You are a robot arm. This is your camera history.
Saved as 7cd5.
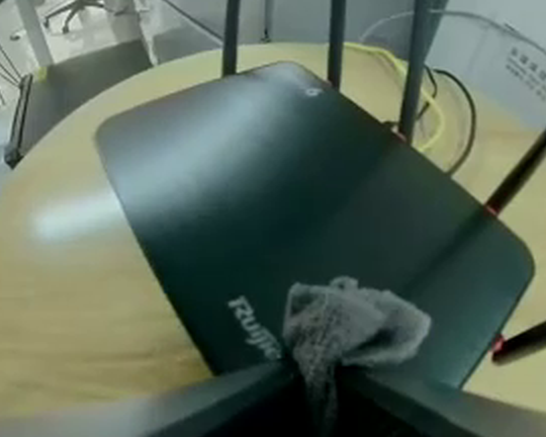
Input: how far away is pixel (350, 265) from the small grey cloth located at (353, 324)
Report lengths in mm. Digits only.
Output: 45
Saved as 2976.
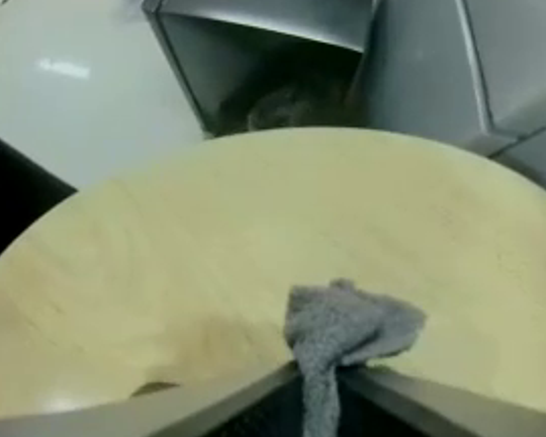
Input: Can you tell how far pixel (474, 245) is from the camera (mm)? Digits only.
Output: 155
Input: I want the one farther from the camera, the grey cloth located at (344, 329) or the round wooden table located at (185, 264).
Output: round wooden table
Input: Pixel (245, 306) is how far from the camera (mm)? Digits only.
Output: 154
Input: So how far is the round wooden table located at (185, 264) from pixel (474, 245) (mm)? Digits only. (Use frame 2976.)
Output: 163
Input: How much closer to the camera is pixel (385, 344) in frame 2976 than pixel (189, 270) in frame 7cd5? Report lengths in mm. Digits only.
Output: 45
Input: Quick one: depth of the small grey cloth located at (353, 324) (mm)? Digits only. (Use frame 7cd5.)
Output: 100
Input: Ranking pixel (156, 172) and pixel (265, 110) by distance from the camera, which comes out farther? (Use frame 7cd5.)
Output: pixel (265, 110)
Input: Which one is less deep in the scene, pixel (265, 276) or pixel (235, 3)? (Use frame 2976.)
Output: pixel (265, 276)
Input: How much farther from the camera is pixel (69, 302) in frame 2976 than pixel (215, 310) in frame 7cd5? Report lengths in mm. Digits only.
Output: 26
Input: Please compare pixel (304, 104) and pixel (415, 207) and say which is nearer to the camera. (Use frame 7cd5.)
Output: pixel (415, 207)
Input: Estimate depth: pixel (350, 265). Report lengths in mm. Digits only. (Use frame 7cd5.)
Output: 142
